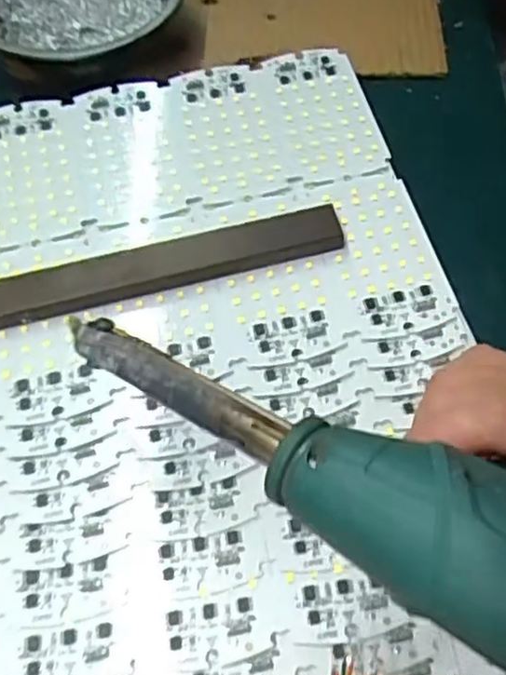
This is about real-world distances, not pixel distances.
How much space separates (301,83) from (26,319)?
189 millimetres

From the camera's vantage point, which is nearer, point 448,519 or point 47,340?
point 448,519

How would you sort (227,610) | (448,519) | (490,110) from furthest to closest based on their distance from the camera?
(490,110) → (227,610) → (448,519)

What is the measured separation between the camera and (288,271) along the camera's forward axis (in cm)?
32.7

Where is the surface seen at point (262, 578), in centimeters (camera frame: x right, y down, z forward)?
(0.4, 9.0, 26.9)

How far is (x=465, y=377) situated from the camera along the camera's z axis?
0.841 ft

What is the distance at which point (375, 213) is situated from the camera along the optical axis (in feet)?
1.12

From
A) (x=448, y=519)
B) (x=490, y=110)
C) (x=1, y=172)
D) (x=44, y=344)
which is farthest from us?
(x=490, y=110)

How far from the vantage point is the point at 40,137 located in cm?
37.2

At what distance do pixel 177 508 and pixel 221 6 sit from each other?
355 mm

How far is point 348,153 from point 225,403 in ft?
0.63

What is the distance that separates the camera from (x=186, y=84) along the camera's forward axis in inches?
15.20

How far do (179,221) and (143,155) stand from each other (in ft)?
0.14

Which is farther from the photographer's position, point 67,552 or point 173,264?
point 173,264

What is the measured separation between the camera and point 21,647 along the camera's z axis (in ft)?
0.86

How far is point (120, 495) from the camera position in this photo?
288 mm

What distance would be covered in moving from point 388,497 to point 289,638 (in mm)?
108

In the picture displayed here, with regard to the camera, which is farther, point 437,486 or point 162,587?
point 162,587

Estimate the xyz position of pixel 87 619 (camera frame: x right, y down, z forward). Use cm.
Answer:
(-6.0, 10.3, 26.7)

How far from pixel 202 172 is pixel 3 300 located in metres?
0.11

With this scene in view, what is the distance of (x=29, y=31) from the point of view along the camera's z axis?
18.47 inches

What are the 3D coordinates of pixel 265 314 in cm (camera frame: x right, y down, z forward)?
(0.6, -1.0, 31.6)

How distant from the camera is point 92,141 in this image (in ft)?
1.22
